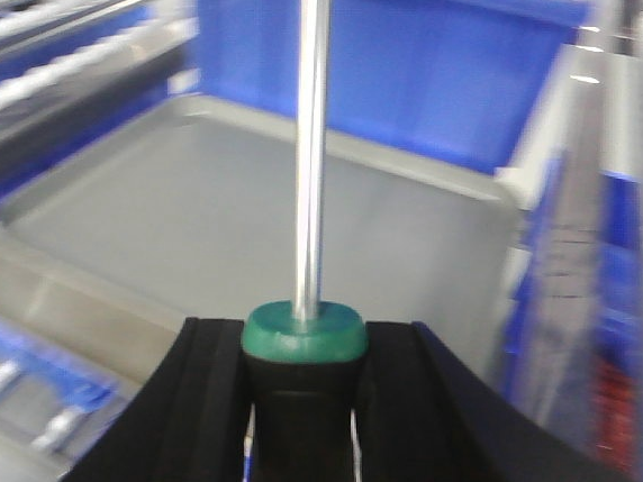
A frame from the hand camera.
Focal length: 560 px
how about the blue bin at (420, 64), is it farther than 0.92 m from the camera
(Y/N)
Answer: N
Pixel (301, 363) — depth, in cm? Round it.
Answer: The camera is 11 cm from pixel (301, 363).
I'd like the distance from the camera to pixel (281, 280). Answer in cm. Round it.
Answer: Close to 38 cm.
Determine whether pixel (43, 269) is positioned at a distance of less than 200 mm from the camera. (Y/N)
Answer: N
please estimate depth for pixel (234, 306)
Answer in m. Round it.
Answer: It's about 0.36 m away.
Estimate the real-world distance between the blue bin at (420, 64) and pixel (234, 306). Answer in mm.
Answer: Looks like 236 mm.
